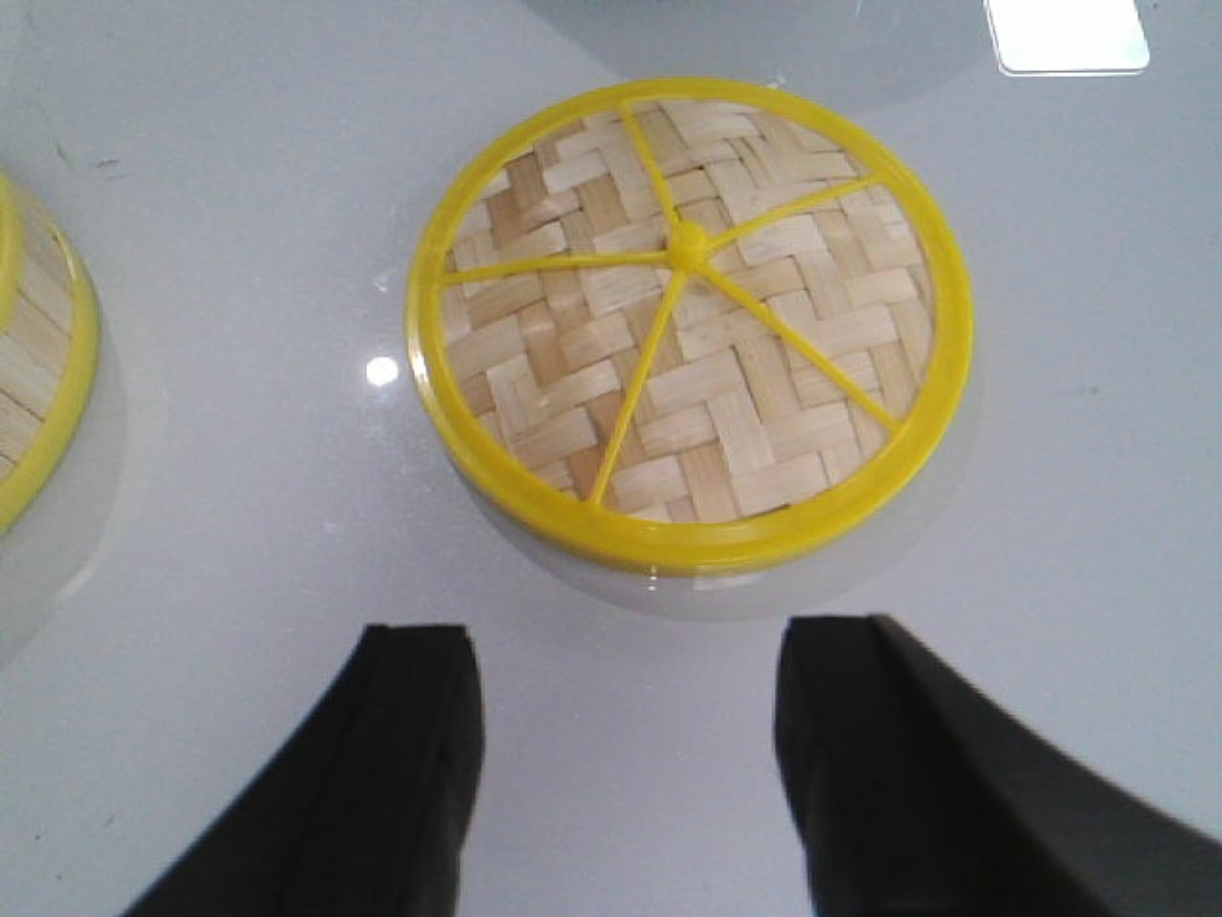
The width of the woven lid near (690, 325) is 9 inches.
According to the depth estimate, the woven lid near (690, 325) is 13 inches from the camera.
